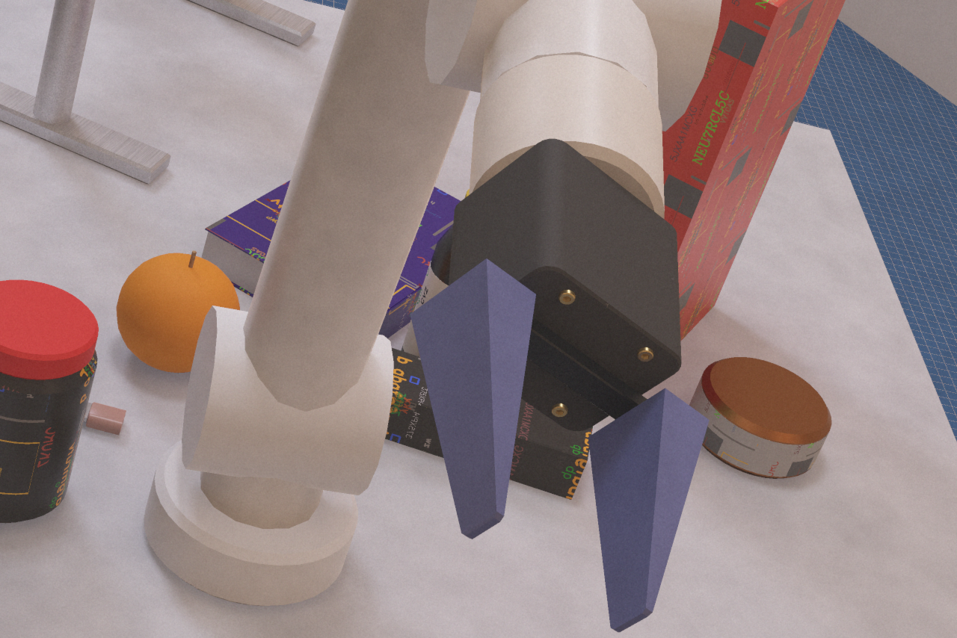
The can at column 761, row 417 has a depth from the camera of 48.9 inches.
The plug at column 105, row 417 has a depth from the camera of 43.3 inches.
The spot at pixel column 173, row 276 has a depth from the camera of 44.7 inches.
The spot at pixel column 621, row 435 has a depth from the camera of 24.9 inches.
